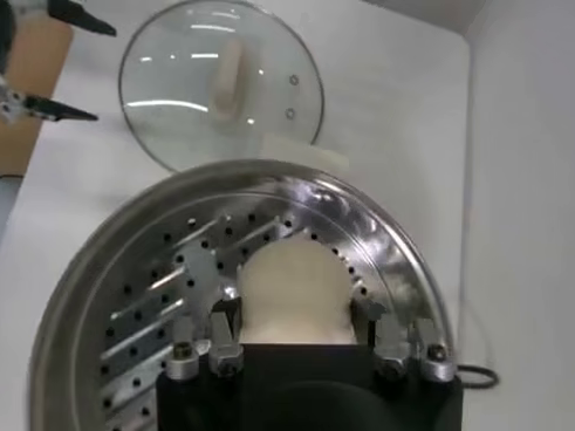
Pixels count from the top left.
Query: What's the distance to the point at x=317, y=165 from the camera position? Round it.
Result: 32 centimetres
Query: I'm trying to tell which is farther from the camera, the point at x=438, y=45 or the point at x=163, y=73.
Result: the point at x=438, y=45
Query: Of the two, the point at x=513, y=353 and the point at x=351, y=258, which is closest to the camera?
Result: the point at x=351, y=258
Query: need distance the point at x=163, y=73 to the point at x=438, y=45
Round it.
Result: 44 centimetres
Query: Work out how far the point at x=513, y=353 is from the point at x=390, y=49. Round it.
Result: 46 centimetres
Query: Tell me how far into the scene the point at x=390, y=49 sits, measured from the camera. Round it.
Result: 61 centimetres
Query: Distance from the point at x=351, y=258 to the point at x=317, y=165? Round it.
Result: 9 centimetres
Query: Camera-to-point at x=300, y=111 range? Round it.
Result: 55 centimetres
